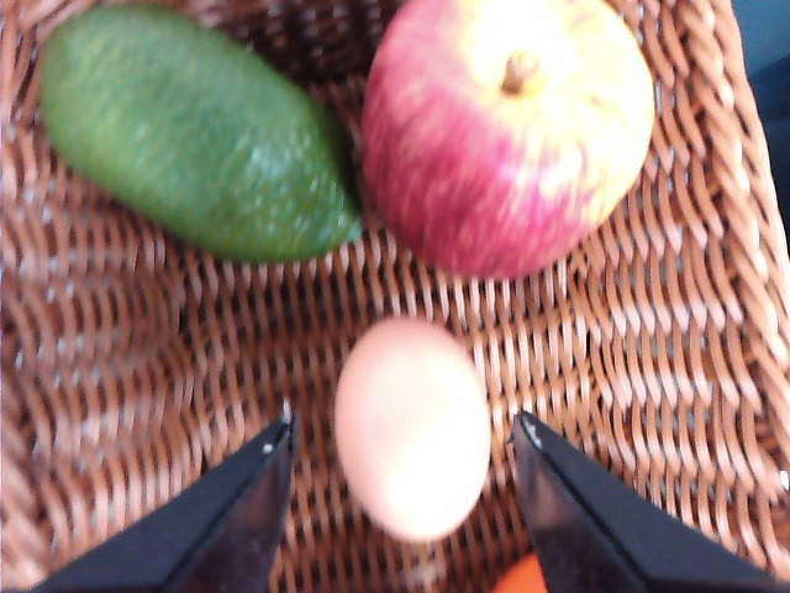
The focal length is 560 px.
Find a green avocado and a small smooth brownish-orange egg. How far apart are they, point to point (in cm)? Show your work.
Green avocado: at (179, 122), depth: about 12.6 cm
Small smooth brownish-orange egg: at (412, 429), depth: about 14.3 cm
Difference across the image: about 8.9 cm
Depth difference = 14.3 - 12.6 = 1.7 cm
Straight-line distance = sqrt(difference across the image^2 + depth difference^2) = sqrt(8.9^2 + 1.7^2) = 9.1 cm
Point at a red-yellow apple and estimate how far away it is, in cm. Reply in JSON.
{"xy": [509, 111], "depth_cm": 11.6}
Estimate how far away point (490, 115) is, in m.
0.12
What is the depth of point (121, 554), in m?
0.07
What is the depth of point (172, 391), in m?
0.17
